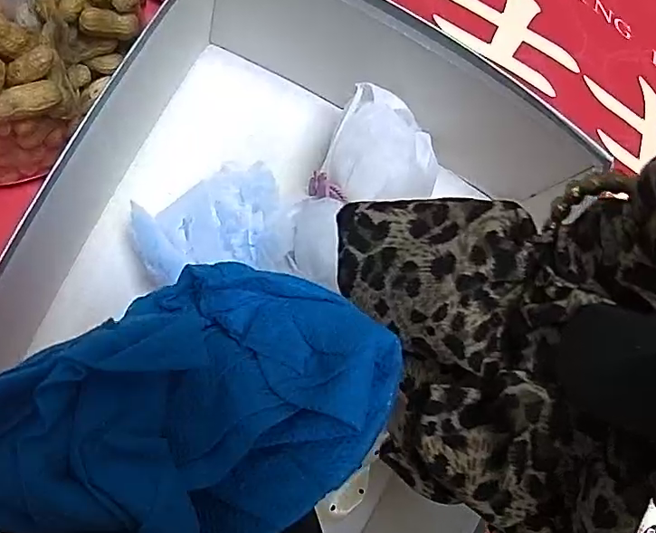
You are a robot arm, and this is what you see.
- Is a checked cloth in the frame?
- No.
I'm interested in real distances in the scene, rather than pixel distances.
- What's the straight distance from the point at column 189, row 148 over to the point at column 582, row 3? Roughly is fine.
- 349 mm.
- Is the separation between the grey open box at column 44, row 195 and the camera under 200 mm?
- Yes.
- How far are the point at column 259, row 166 and the point at column 319, row 152 from each other? Roughly is fine.
- 58 mm.
